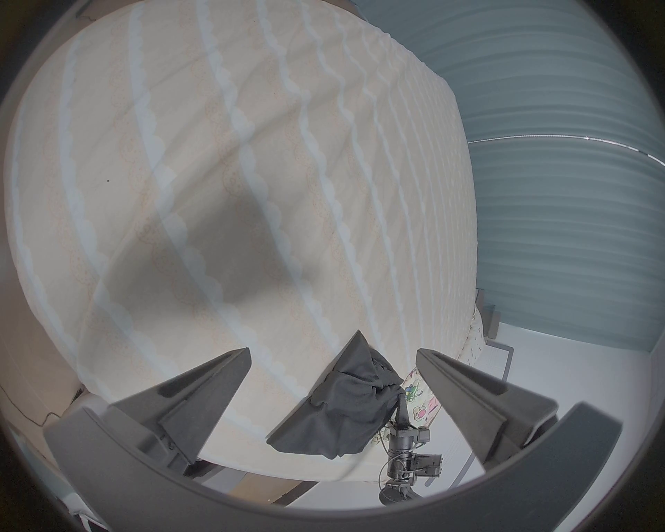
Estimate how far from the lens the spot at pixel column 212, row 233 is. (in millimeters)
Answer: approx. 128 millimeters
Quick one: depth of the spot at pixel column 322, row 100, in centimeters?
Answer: approx. 17.1 centimeters
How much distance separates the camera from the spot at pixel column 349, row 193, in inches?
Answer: approx. 8.5 inches
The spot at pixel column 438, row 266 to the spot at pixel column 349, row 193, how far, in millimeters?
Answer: approx. 384 millimeters
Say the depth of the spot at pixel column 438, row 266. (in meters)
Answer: approx. 0.462 meters
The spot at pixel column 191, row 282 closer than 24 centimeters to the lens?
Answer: yes
